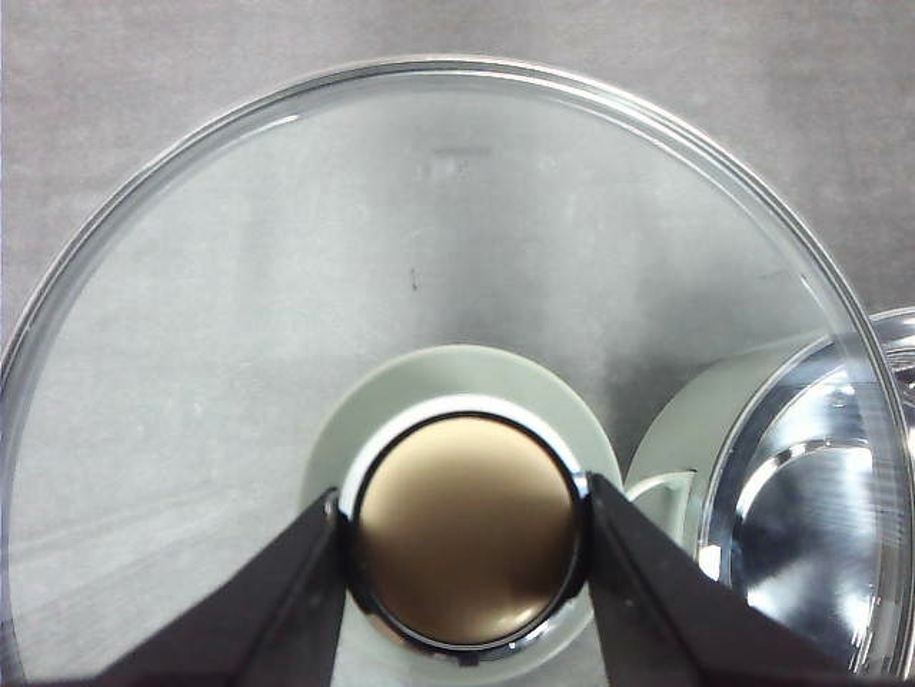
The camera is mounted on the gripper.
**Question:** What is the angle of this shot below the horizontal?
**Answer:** approximately 77°

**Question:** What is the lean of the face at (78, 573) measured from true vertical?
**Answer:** approximately 90°

